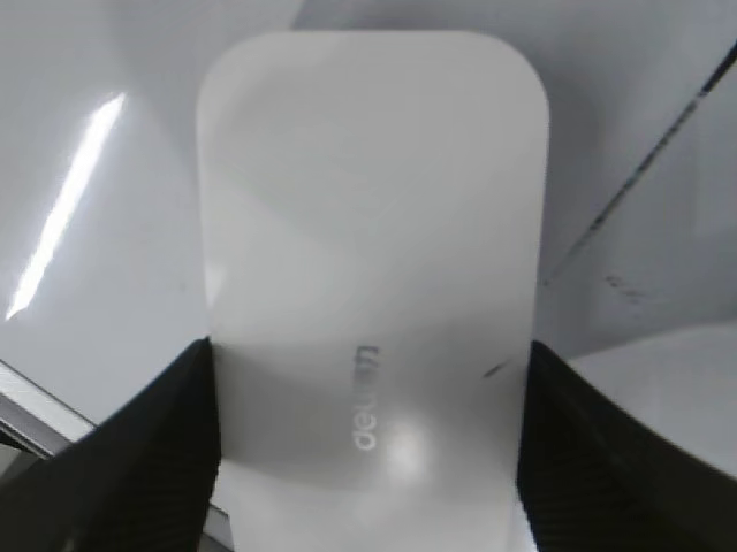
Question: Give the pixel coordinates of the eraser.
Answer: (369, 254)

Question: Locate a thin dark stroke and estimate the distance from the camera (centimeters).
Answer: (658, 150), 13 centimeters

